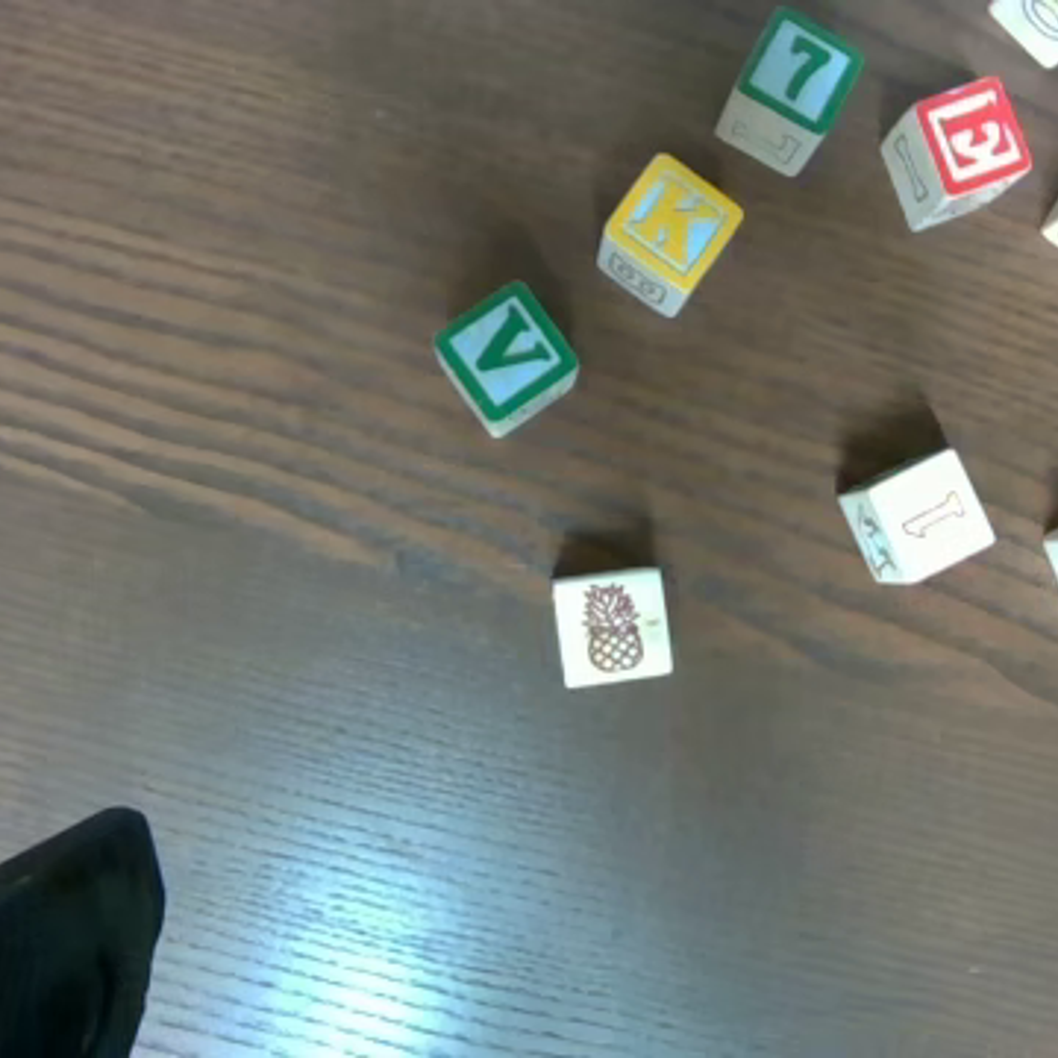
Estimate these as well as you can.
Operator: 50 mm of clearance, enough for the yellow block at 674,224? Write 1 for yes and 0 for no.
Robot: 1
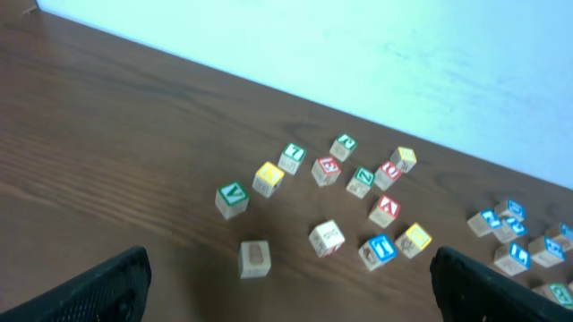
Operator: 20 mm of clearance, enough for the white picture cube at 253,251? Write 1 for yes and 0 for no.
Robot: 0
